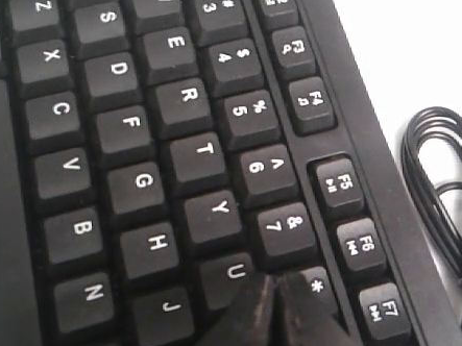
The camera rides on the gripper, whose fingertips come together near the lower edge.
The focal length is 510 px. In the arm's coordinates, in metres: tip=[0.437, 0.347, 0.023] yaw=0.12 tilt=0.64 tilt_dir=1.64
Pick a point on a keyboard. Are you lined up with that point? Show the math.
Keyboard: pixel (123, 151)
Going straight down, the gripper lands at: (271, 339)
Offset right in the picture ≈ -0.044 m
Offset up in the picture ≈ 0.053 m
Picture right, in the arm's axes = (cos(yaw), sin(yaw)) = (cos(0.12), sin(0.12)) = (0.993, 0.120)
Picture up, in the arm's axes = (-sin(yaw), cos(yaw)) = (-0.120, 0.993)
Move = offset right × picture right + offset up × picture up = -0.044 × (0.993, 0.120) + 0.053 × (-0.120, 0.993) = (-0.050, 0.047) m
Target = tip + move = (0.437, 0.347) + (-0.050, 0.047) = (0.387, 0.394) m
Distance to move = √((-0.050)² + 0.047²) = 0.069 m
Lined up (within 0.02 m)? 0.069 ≥ 0.02, so no
